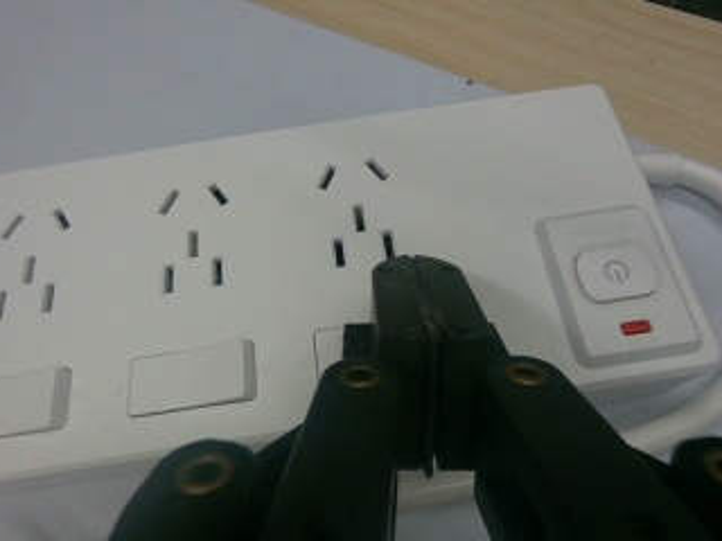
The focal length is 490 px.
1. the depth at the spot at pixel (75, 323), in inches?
I'd estimate 4.8 inches.
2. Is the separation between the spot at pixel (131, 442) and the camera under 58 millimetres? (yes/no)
no
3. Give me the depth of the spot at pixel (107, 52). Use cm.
Around 19.9 centimetres.
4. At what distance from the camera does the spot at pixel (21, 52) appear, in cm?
About 20.3 centimetres.
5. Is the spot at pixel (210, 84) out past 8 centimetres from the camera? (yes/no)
yes
